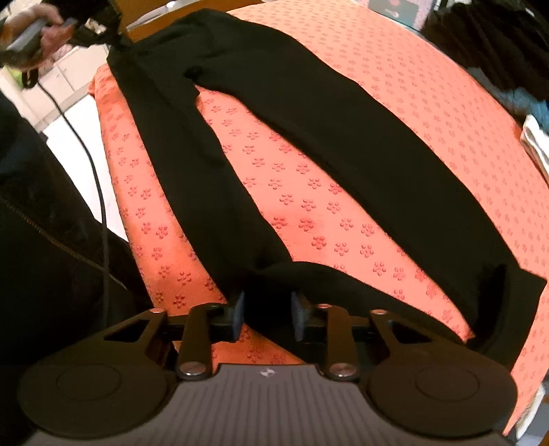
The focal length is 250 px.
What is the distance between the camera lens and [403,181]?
225 mm

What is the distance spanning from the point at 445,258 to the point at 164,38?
529mm

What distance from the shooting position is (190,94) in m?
0.266

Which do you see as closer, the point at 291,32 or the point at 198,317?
the point at 198,317

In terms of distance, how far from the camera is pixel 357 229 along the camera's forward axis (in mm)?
219

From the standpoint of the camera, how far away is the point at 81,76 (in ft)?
4.316

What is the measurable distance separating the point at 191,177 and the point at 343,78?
236mm

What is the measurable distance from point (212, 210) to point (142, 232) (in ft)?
0.225

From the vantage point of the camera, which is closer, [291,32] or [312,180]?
[312,180]

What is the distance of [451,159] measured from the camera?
9.41 inches

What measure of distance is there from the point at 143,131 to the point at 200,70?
127 mm

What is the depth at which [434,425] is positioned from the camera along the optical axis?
33 millimetres

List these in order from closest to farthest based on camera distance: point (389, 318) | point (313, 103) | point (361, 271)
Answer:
1. point (389, 318)
2. point (361, 271)
3. point (313, 103)

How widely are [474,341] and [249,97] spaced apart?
36.0 cm

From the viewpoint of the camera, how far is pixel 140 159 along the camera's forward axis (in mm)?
239

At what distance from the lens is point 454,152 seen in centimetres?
24.2

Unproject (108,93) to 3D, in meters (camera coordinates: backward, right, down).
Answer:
(-0.289, -0.239, -0.224)

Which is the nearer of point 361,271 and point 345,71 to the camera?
point 361,271

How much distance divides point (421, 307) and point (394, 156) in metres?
0.155

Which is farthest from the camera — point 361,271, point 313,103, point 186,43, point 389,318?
point 186,43

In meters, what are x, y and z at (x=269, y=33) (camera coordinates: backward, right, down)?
(-0.308, 0.007, -0.325)

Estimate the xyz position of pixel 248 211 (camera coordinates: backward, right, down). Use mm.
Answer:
(-211, -14, -24)

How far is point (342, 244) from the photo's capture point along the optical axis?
8.49 inches
